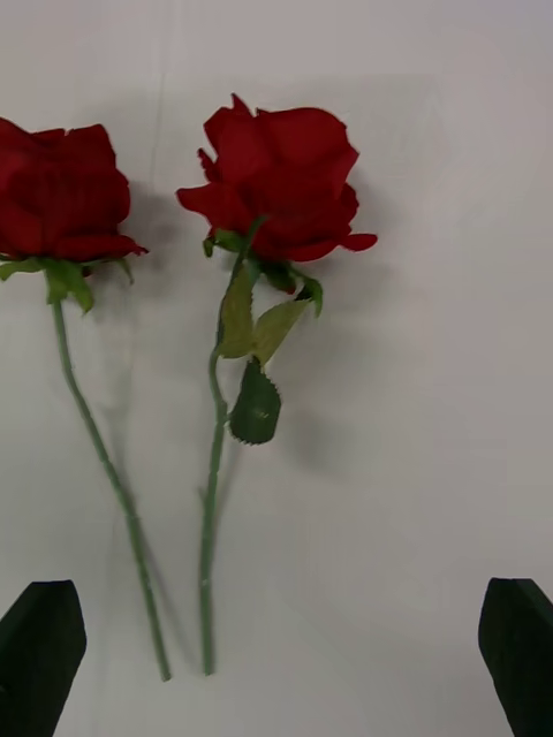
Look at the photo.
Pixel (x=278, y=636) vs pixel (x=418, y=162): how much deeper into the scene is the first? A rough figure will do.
38mm
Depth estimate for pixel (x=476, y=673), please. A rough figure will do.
233mm
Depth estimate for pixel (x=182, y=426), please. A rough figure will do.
262mm
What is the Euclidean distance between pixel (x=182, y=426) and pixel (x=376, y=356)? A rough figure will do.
116mm
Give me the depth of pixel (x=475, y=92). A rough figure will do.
212mm
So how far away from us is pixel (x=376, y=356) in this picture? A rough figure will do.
233mm
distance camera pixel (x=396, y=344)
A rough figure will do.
230mm
